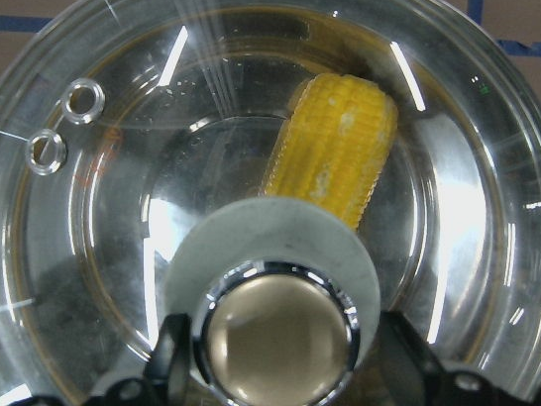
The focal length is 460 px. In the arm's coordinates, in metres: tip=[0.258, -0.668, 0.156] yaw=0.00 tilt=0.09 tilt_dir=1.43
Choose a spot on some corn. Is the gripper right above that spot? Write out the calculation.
Corn: pixel (331, 151)
Spot straight below the gripper: (282, 334)
Gap right in the picture ≈ 0.029 m
Gap up in the picture ≈ 0.064 m
Picture right, in the arm's axes = (cos(yaw), sin(yaw)) = (cos(0.00), sin(0.00)) = (1.000, 0.000)
Picture up, in the arm's axes = (-sin(yaw), cos(yaw)) = (0.000, 1.000)
Move = gap right × picture right + gap up × picture up = 0.029 × (1.000, 0.000) + 0.064 × (0.000, 1.000) = (0.029, 0.064) m
New position = tip + move = (0.258, -0.668) + (0.029, 0.064) = (0.287, -0.604) m
Distance to move = √(0.029² + 0.064²) = 0.070 m
Lined up (within 0.02 m)? 0.070 ≥ 0.02, so no
